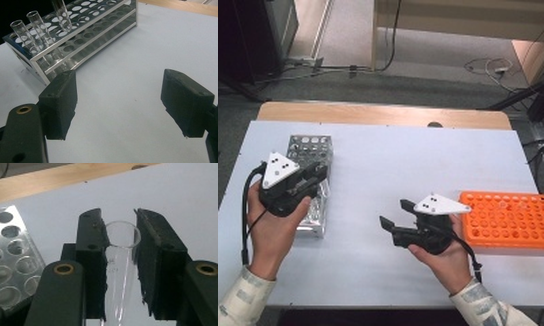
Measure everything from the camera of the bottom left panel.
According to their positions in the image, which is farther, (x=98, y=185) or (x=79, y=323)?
(x=98, y=185)

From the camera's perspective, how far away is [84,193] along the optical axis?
42.0 cm

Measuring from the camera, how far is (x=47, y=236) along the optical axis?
342 millimetres

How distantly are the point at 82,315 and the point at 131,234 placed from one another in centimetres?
5.4

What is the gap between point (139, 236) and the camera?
9.9 cm

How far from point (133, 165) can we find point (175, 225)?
21.5 centimetres

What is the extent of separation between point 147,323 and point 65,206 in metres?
0.214

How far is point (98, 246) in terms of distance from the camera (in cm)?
8.4

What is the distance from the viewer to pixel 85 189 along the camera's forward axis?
42.9 cm

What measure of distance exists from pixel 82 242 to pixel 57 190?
0.355m

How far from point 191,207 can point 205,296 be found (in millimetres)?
383

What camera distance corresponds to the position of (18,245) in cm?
22.9

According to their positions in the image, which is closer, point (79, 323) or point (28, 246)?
point (79, 323)

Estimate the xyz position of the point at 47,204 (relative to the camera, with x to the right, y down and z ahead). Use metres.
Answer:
(-0.098, -0.063, 0.390)

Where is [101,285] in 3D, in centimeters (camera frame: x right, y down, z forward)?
(-0.3, 1.4, 8.6)

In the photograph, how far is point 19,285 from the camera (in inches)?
7.83

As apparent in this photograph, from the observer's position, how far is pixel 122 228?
0.106 metres

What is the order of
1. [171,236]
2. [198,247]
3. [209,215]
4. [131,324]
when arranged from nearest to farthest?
1. [171,236]
2. [131,324]
3. [198,247]
4. [209,215]

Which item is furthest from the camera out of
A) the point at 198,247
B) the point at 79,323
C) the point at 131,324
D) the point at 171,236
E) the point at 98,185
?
the point at 98,185

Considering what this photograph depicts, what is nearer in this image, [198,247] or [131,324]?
[131,324]

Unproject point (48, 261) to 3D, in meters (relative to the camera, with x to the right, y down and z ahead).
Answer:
(-0.076, 0.021, 0.311)

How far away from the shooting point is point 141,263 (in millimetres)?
99

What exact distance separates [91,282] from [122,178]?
1.329ft
